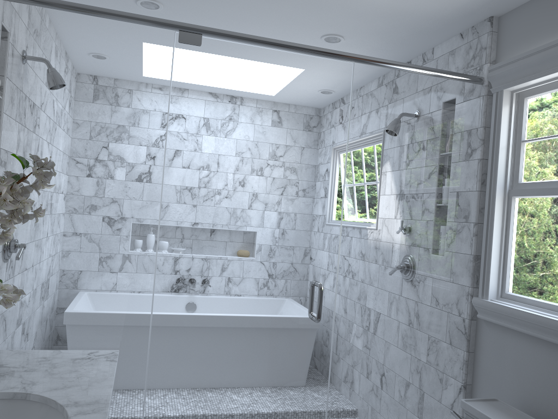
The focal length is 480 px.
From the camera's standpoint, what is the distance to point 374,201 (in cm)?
627

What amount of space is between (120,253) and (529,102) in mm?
12774

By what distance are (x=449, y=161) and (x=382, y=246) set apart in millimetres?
1413

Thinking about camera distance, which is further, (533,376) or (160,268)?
(160,268)

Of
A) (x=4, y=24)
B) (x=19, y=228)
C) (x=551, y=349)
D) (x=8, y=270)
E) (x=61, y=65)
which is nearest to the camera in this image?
(x=551, y=349)

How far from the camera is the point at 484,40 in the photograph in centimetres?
248

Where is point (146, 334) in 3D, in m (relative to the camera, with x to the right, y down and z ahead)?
(-1.35, 1.27, 4.93)

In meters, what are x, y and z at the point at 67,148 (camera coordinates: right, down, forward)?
(-2.78, -0.80, 6.35)

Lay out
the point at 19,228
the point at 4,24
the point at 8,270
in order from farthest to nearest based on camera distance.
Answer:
1. the point at 4,24
2. the point at 19,228
3. the point at 8,270

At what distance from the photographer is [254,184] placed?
22.0 feet

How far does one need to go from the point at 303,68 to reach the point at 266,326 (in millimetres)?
3565

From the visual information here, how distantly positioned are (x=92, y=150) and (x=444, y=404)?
522cm

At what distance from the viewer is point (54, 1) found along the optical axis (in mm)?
1915

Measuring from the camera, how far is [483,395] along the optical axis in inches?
92.1

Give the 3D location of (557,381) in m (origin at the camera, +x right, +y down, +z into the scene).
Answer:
(1.12, 0.69, 1.94)

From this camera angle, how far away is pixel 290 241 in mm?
6492

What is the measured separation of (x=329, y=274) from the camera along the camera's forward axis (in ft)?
19.7

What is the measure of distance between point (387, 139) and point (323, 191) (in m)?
1.11

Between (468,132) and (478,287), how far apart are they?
4.04 meters

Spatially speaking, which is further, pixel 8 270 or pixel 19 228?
pixel 19 228

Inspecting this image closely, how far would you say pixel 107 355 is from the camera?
6.00ft

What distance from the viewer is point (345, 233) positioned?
608 centimetres
